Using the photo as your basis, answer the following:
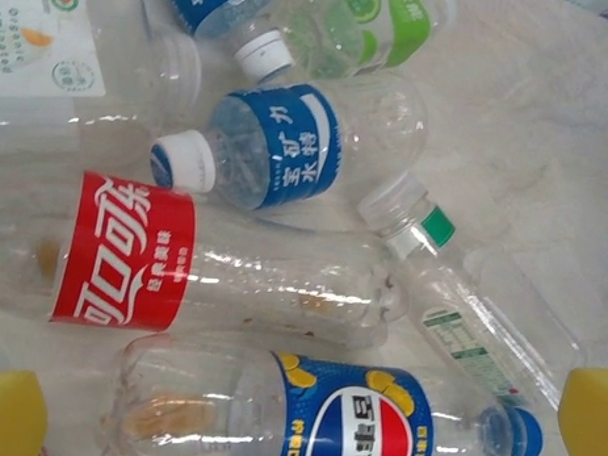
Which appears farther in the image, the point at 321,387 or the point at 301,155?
the point at 301,155

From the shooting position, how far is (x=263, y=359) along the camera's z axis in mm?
221

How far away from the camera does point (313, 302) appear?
0.801 feet

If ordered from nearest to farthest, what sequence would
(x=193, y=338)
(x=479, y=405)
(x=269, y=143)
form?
1. (x=193, y=338)
2. (x=269, y=143)
3. (x=479, y=405)

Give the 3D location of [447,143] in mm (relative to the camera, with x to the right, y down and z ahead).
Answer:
(114, -67, 407)

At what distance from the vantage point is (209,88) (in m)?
0.307

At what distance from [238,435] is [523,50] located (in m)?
0.483

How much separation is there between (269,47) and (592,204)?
0.362 m

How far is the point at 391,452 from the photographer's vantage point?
0.226 m

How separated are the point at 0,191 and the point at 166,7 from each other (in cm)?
16.6

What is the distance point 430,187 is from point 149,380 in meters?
0.256

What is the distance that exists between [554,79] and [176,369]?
1.649 ft

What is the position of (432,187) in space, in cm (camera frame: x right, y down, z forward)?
(9.5, -3.0, 38.2)

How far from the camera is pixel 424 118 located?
0.303 m

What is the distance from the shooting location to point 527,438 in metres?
0.291

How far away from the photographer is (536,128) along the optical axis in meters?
0.482

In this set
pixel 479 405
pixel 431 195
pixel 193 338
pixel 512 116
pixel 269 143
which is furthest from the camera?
pixel 512 116

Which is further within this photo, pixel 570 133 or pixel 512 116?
pixel 570 133

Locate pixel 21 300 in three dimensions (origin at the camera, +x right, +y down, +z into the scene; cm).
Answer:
(-10.5, 2.7, 19.0)

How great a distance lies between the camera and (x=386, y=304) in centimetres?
27.2

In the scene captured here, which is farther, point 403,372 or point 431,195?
point 431,195

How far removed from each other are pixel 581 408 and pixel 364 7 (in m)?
0.285

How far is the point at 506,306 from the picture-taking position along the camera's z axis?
30.3 centimetres
